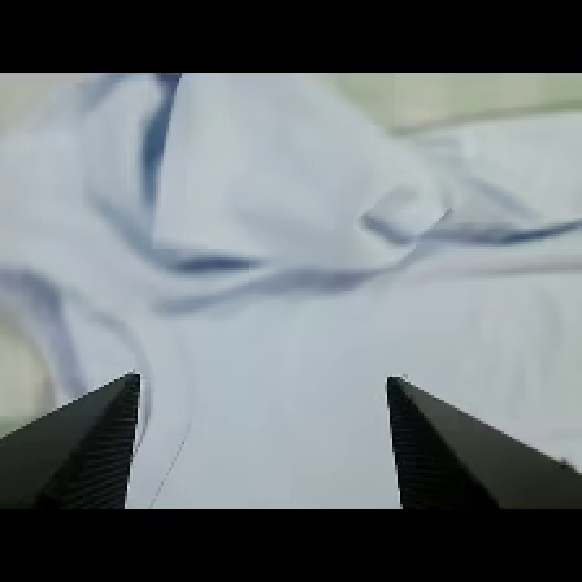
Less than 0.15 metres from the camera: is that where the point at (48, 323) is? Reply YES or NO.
NO

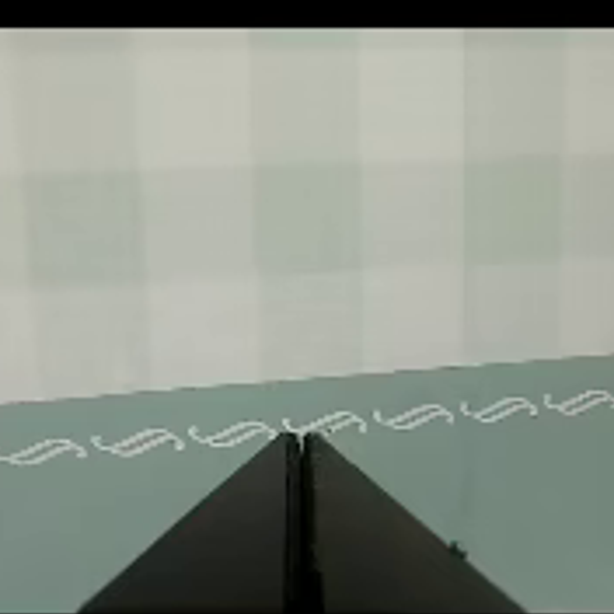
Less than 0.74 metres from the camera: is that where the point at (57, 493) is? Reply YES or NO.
YES

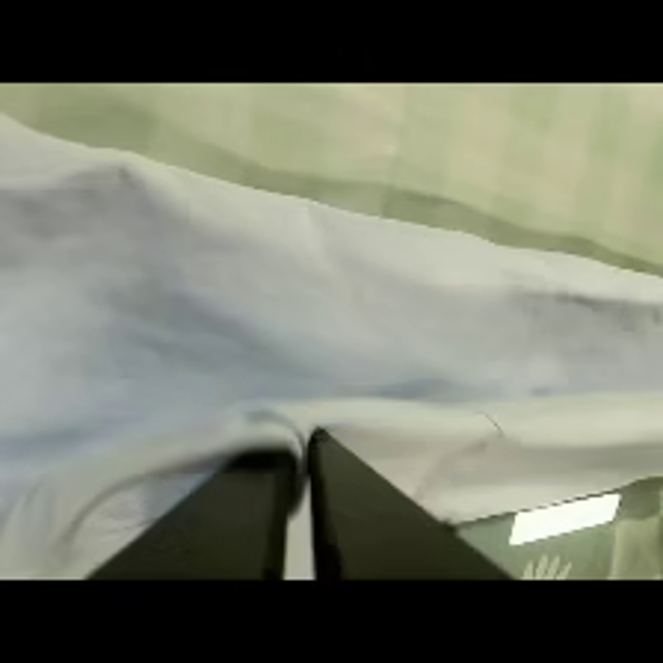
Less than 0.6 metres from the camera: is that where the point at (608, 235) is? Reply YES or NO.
YES

